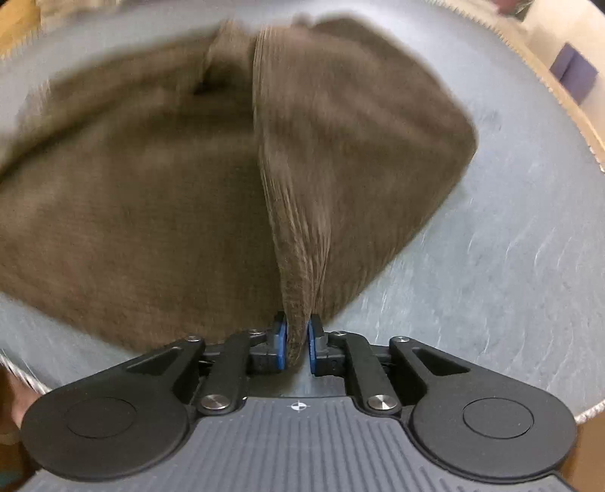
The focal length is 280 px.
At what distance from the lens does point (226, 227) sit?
0.536 ft

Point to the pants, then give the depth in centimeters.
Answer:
(151,189), 16.7 centimeters

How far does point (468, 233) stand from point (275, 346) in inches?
9.23

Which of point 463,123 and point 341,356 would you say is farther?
point 463,123

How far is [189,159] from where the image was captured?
177mm

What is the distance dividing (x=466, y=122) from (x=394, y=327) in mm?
219

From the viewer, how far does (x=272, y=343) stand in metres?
0.095

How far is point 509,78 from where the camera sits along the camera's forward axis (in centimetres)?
47.7

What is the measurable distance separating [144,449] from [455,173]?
283mm

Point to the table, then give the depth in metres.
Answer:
(510, 265), 0.234 metres

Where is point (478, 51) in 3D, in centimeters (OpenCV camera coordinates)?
(49.4, -57.1, 52.1)

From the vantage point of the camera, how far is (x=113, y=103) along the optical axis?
187 mm

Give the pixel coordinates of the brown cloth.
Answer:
(298, 265)

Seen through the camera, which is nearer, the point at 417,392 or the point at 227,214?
the point at 417,392

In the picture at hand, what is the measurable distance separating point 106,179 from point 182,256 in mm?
92

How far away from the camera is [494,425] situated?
0.042 meters

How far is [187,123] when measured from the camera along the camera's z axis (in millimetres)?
187

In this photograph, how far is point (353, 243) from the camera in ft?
0.584

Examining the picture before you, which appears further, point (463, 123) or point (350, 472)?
point (463, 123)

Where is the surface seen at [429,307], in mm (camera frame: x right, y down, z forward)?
(101, 41, 205)
